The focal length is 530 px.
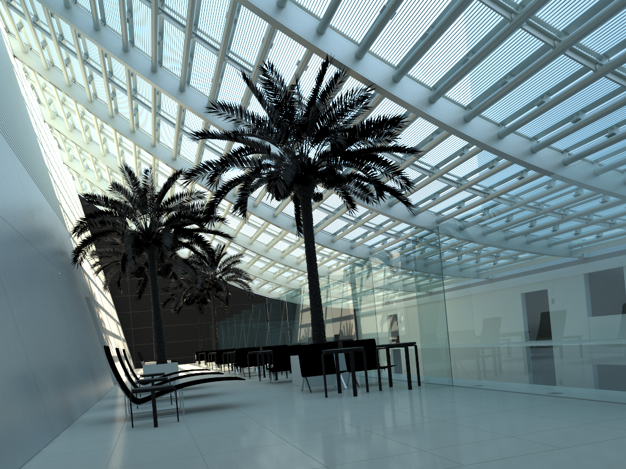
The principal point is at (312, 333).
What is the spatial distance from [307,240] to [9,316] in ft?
21.5

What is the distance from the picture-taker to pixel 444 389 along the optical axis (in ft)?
27.6

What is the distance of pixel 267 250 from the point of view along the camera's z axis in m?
29.3

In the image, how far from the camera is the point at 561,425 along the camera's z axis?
4.74m

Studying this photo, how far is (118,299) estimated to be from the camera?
39.2m

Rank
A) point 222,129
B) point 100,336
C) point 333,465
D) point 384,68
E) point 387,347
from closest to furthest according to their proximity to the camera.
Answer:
point 333,465
point 387,347
point 384,68
point 222,129
point 100,336

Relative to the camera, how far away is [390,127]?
10500mm

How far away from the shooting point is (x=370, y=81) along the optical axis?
38.3ft

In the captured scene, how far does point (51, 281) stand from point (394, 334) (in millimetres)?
7089

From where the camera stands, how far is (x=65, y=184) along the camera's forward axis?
27.3 m

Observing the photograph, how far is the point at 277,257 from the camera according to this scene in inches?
1169

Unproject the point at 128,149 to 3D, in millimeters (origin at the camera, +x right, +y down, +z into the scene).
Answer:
(-8557, -8564, 24744)

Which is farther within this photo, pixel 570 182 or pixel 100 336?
pixel 100 336

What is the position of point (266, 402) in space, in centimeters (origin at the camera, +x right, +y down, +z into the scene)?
(-76, 114, 883)

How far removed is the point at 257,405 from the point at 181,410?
128 cm

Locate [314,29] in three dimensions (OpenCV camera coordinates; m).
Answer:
(0.03, -6.48, 11.32)

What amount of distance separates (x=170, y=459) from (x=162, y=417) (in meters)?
3.35

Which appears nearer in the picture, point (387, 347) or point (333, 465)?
point (333, 465)

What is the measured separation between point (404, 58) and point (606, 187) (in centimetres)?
759

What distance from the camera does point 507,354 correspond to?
734cm

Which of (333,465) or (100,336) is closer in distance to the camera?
(333,465)

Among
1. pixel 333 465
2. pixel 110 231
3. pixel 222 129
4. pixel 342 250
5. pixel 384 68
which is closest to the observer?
pixel 333 465

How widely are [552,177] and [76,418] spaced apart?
786cm
